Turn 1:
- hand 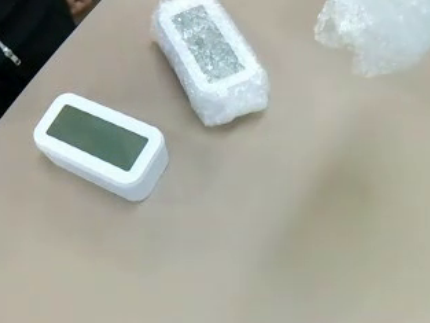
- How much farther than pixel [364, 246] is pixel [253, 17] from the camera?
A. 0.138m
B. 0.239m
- A
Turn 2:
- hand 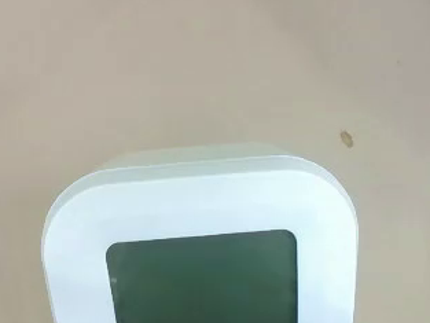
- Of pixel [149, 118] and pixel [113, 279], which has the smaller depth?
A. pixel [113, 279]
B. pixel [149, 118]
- A
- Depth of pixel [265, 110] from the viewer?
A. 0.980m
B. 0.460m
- B
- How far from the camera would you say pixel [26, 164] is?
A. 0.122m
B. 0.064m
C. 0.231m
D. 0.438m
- D
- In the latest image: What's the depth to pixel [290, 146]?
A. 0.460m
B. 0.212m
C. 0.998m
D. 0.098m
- A
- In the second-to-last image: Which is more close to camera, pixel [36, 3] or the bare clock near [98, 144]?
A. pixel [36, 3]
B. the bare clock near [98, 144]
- B
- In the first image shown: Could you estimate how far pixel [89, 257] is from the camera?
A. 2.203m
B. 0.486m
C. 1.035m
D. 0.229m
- B
